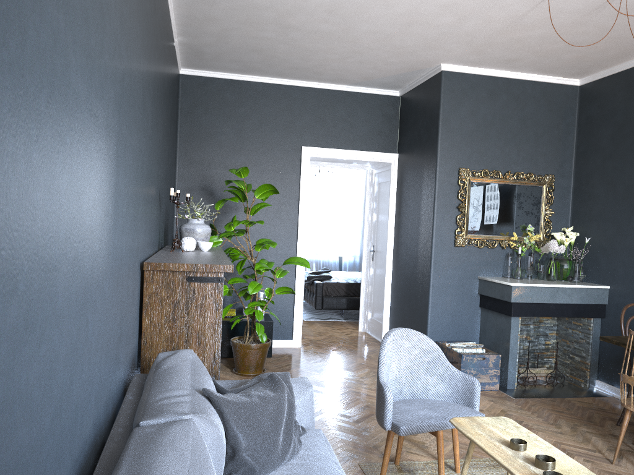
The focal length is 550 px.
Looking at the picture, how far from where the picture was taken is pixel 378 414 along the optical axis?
2908mm

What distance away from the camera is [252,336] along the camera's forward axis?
16.4 feet

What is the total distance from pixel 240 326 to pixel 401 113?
303 cm

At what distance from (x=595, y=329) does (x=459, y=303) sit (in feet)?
4.10

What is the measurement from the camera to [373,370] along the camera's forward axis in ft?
17.7

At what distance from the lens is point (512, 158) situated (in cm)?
548

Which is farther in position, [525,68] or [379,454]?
[525,68]

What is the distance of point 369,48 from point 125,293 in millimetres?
3497

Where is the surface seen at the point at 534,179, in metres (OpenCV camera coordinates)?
(2.19, -0.67, 5.51)

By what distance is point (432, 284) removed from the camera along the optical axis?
211 inches

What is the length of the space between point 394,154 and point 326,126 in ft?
2.79

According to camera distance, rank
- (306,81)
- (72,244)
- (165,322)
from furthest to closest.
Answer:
(306,81), (165,322), (72,244)

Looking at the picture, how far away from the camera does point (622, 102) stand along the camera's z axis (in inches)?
197

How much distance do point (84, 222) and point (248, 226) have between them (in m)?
3.58

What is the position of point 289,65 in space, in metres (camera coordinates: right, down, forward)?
(-0.28, -1.83, 5.56)

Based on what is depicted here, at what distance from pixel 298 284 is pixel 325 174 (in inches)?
198

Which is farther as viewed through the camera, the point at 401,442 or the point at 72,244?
the point at 401,442

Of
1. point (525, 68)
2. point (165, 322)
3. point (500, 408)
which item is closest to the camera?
point (165, 322)

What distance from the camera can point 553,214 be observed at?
5.60 m

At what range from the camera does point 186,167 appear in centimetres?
593

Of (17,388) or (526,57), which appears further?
(526,57)

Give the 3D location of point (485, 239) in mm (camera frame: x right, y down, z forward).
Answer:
(1659, -65, 5419)

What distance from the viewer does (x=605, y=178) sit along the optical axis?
5174 millimetres
